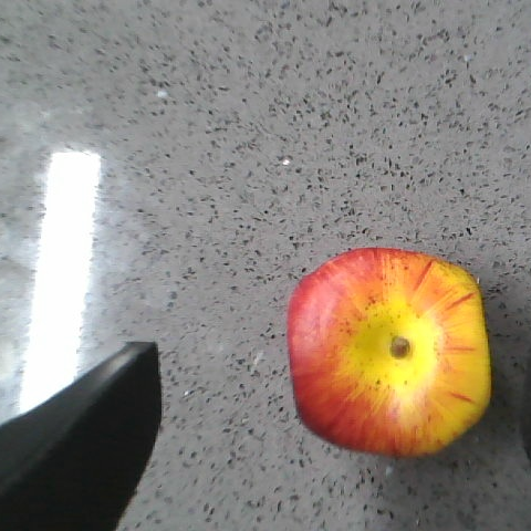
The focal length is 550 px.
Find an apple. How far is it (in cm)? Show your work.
Position in the image: (389, 354)
Edges: (382, 248), (394, 455)
Size in the image = sqrt((394 - 382)^2 + (455 - 248)^2) = 207 px
True size ≈ 6.1 cm
Depth = focal length * true size / size in the image = 550 * 6.1 / 207 = 16.2 cm
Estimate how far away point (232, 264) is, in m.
0.226
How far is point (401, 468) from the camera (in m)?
0.213
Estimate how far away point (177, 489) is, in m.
0.213
